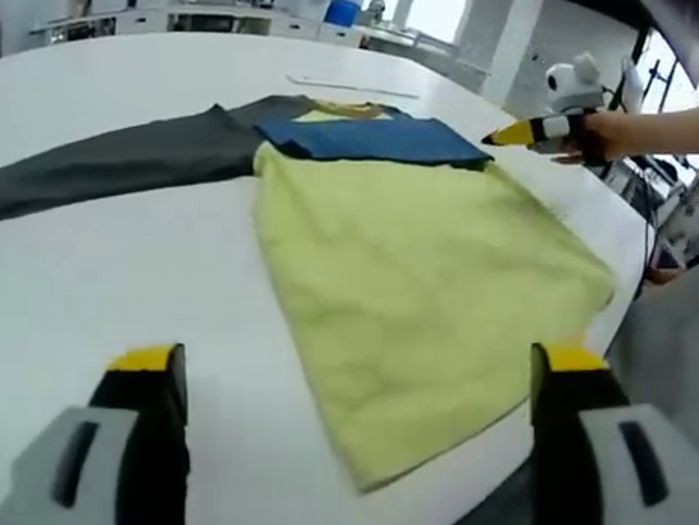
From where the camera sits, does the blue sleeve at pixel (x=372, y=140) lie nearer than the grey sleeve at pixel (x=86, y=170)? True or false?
false
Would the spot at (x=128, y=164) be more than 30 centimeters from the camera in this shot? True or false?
false
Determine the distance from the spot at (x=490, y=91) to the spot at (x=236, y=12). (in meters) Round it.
Somewhere around 3.60 meters.
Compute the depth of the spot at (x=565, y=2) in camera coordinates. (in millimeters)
I'd estimate 2841 millimeters.
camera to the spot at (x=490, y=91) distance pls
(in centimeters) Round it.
Approximately 373 centimeters.
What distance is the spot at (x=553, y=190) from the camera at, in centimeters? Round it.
Looks like 44 centimeters.
